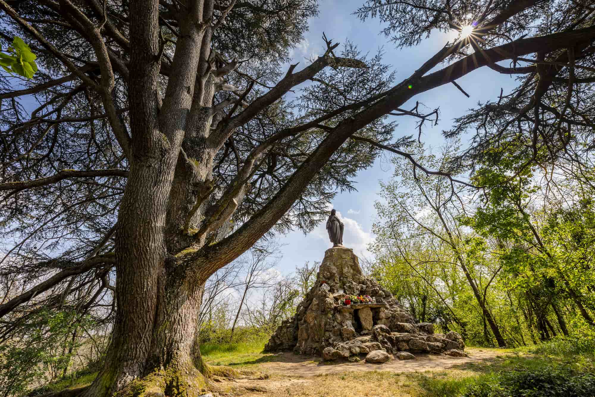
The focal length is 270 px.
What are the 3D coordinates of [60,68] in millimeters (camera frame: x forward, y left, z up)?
(4652, 4138, 2275)

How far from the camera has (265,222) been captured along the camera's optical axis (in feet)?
9.78

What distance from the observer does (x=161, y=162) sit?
303cm

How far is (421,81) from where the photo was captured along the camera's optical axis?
3262 mm

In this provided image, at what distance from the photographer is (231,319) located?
1383 cm

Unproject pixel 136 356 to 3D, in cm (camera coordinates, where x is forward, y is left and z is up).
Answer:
(246, 148, -145)

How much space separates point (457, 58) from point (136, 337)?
5389mm

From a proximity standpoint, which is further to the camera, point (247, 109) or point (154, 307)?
point (247, 109)

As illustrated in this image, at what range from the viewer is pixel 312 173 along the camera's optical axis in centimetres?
319

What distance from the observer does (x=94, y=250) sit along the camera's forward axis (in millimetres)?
3951

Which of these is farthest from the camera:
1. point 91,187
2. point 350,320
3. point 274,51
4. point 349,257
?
point 349,257

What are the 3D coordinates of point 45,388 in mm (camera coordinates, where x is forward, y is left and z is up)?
(3209, 3026, -2285)

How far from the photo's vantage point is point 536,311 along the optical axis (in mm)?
11836

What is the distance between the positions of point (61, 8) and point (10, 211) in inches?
131

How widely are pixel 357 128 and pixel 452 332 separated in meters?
7.32

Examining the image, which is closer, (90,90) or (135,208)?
(135,208)

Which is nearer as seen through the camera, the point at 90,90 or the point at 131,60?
the point at 131,60

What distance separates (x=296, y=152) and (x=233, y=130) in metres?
2.66

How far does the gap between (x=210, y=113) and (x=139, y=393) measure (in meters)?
3.71

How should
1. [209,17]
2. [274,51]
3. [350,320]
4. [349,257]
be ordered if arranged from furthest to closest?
[349,257], [350,320], [274,51], [209,17]

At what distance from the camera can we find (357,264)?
10039 millimetres

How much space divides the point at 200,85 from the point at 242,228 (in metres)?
2.91

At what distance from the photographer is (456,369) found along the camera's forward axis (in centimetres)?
499
